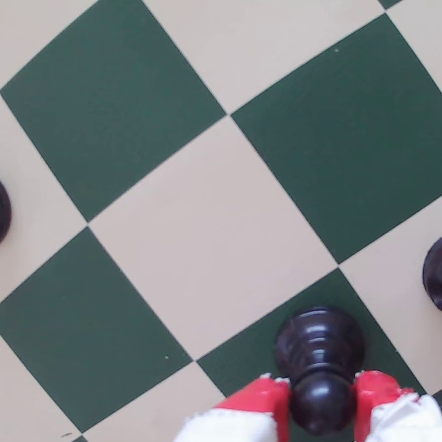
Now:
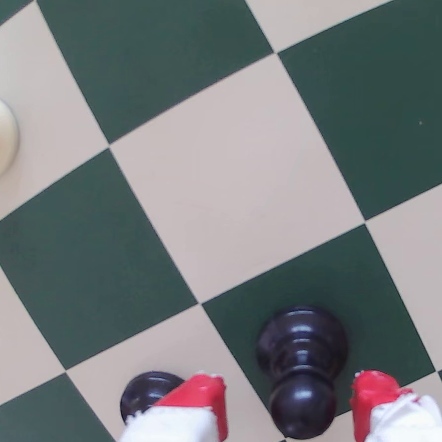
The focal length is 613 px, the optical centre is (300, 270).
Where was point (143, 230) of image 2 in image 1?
out of view
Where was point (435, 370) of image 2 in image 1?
[227, 114]
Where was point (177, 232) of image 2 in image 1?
out of view
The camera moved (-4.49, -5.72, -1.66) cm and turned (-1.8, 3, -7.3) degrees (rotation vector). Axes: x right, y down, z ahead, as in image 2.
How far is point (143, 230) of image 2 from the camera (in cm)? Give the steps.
Same point in image 1: out of view, so can't triangulate
Estimated depth ≈ 11.7 cm
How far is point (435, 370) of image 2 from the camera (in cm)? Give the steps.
Same point in image 1: (227, 114)
Lens distortion: too large to triangulate
Estimated depth ≈ 12.8 cm
